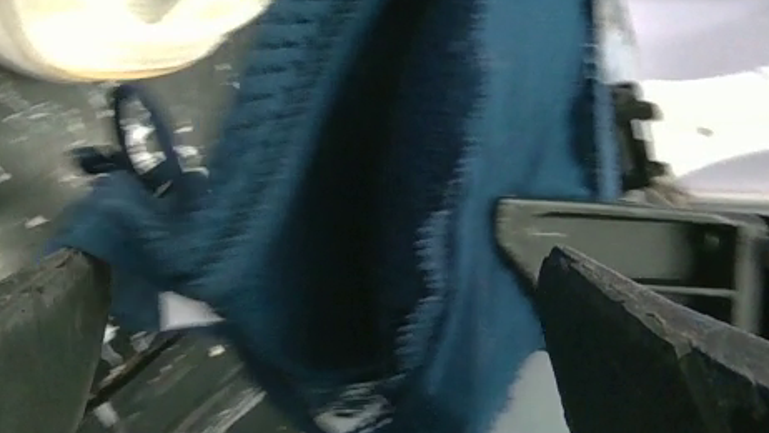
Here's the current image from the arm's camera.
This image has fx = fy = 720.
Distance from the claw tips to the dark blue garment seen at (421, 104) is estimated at 37 millimeters.
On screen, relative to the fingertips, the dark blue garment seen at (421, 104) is higher.
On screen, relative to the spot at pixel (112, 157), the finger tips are lower.
